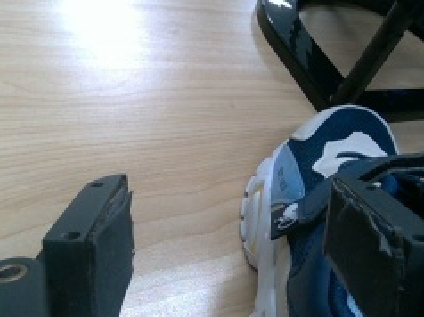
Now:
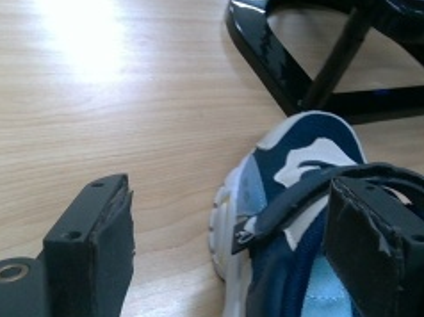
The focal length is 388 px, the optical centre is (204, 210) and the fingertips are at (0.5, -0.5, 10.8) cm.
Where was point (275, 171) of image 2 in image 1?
[312, 161]
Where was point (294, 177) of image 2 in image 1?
[333, 167]
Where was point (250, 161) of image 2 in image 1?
[284, 151]
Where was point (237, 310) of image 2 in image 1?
[273, 296]
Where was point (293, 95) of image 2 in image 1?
[324, 90]
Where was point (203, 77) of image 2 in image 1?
[234, 68]
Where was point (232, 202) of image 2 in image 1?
[266, 190]
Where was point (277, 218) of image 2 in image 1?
[321, 203]
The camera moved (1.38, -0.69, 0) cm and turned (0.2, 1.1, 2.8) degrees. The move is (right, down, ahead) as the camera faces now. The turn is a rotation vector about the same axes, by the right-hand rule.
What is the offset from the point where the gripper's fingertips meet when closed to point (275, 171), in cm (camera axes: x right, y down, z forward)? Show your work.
Same point in image 1: (312, 161)
Lens distortion: small
Corrected for the turn = (312, 161) rotated by (-0.2, -1.1, -2.8) degrees = (302, 158)
Parallax in x = 302 - 275 = 27 px
Pixels from centre = 302 - 204 = 98 px
Depth = (focal length * move right - pixels from centre * move ahead) / parallax = (388 * 1.38 - 98 * 0) / 27 = (535.44 - 0) / 27 = 535.44 / 27 = 19.8 cm
Right of the camera = (x - centre x) * depth / focal length = (275 - 204) * 19.8 / 388 = 3.6 cm
Down from the camera = (y - centre y) * depth / focal length = (171 - 210) * 19.8 / 388 = -2.0 cm
From the fingertips = (right, down, depth) - fingertips = (3.6, -2.0, 19.8) - (0.5, -0.5, 10.8) = (3.1, -1.5, 9.0) cm
Would the fingertips close on that exact spot? no
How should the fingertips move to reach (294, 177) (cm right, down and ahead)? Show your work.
Same point in image 1: (333, 167)
Lens distortion: small
Corrected for the turn = (333, 167) rotated by (-0.2, -1.1, -2.8) degrees = (323, 163)
Parallax in x = 323 - 294 = 29 px
Pixels from centre = 323 - 204 = 119 px
Depth = (focal length * move right - pixels from centre * move ahead) / parallax = (388 * 1.38 - 119 * 0) / 29 = (535.44 - 0) / 29 = 535.44 / 29 = 18.5 cm
Right of the camera = (x - centre x) * depth / focal length = (294 - 204) * 18.5 / 388 = 4.3 cm
Down from the camera = (y - centre y) * depth / focal length = (177 - 210) * 18.5 / 388 = -1.6 cm
From the fingertips = (right, down, depth) - fingertips = (4.3, -1.6, 18.5) - (0.5, -0.5, 10.8) = (3.8, -1.1, 7.7) cm
Would the fingertips close on that exact spot? no
